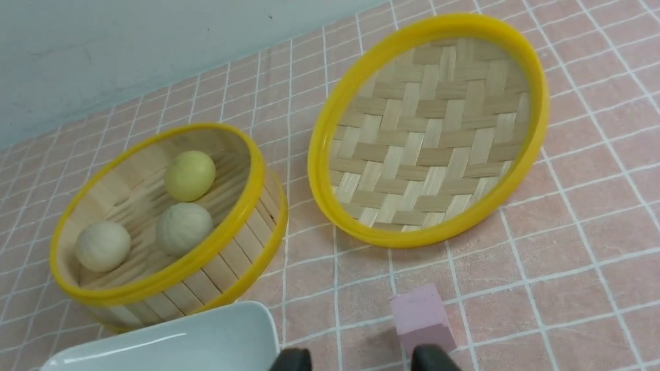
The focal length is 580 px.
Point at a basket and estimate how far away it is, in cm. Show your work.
Location: (159, 288)
Opposite edges: (74, 298), (265, 168)
Apparent size = sqrt((265 - 74)^2 + (298 - 168)^2) = 231 px
True size ≈ 20.2 cm
Distance = focal length * true size / apparent size = 580 * 20.2 / 231 = 50.7 cm
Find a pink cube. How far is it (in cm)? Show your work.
Location: (417, 307)
Opposite edges: (397, 330), (446, 315)
Apparent size = sqrt((446 - 397)^2 + (330 - 315)^2) = 51 px
True size ≈ 3.5 cm
Distance = focal length * true size / apparent size = 580 * 3.5 / 51 = 39.8 cm
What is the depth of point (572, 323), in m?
0.39
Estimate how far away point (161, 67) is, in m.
0.84
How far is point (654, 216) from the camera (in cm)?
41.5
